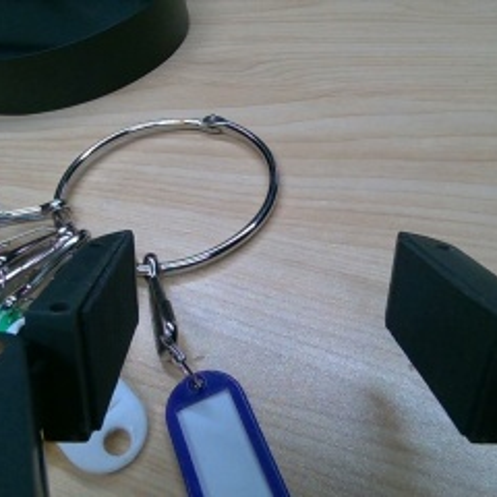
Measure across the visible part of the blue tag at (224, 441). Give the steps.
Real span ≈ 2.1 cm
Edge pixels: (178, 461), (258, 427)
Span in pixels = √((258 − 178)² + (461 − 427)²) = 87 px
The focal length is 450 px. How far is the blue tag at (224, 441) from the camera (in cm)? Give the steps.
Depth = focal length × real span ÷ span in pixels = 450 × 2.1 ÷ 87 = 10.9 cm
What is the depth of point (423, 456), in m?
0.105
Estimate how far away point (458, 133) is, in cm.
17.5
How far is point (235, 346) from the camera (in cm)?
13.0
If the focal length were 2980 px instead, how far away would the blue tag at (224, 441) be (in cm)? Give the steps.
Depth = focal length × real span ÷ span in pixels = 2980 × 2.1 ÷ 87 = 71.9 cm
